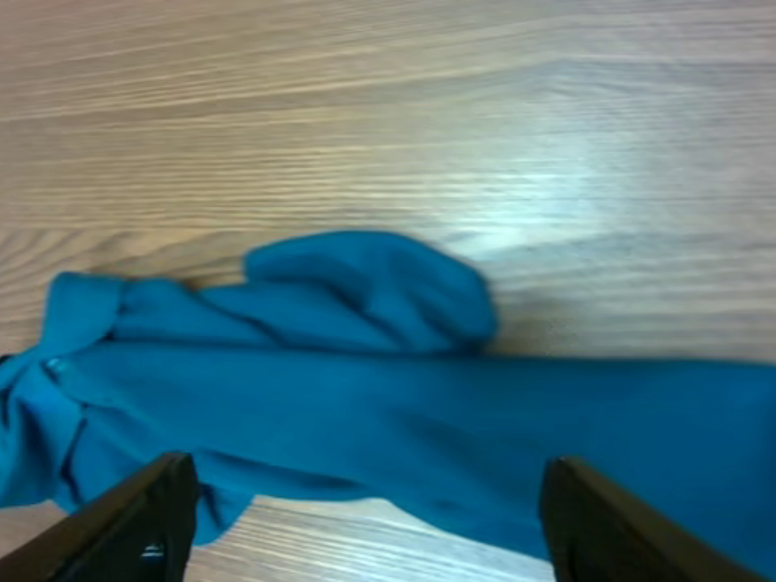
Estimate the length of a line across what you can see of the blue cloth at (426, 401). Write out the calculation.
Actual size ≈ 15.8 cm
Edges: (419, 516), (436, 253)
Apparent size = √((436 - 419)² + (516 - 253)²) = 264 px
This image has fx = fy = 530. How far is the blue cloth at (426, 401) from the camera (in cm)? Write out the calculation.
Distance = focal length × actual size / apparent size = 530 × 15.8 / 264 = 31.7 cm
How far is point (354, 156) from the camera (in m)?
0.343
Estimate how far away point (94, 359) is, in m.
0.350
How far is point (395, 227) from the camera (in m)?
0.337
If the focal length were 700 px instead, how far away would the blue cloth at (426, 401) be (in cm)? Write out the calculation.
Distance = focal length × actual size / apparent size = 700 × 15.8 / 264 = 41.9 cm
